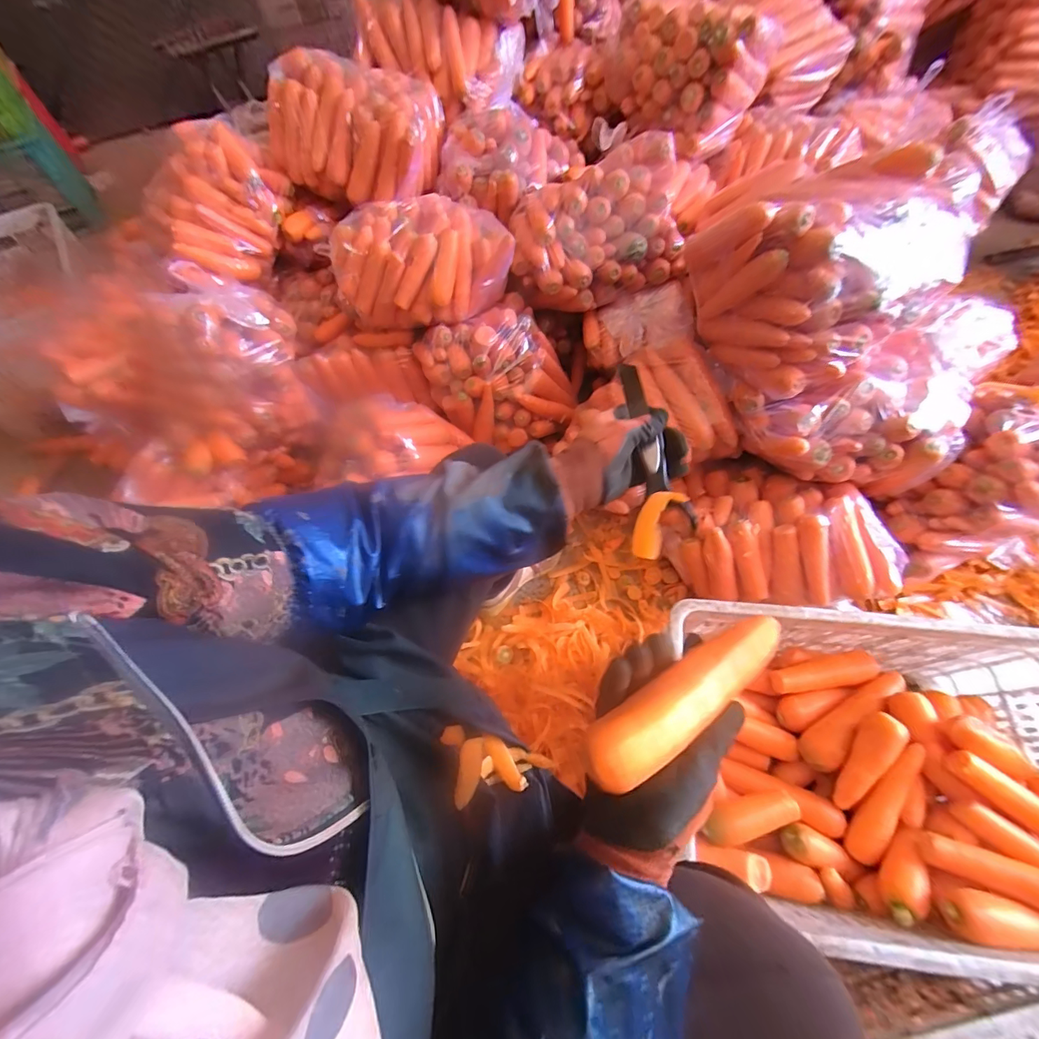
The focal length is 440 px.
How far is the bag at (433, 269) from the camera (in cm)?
92.5
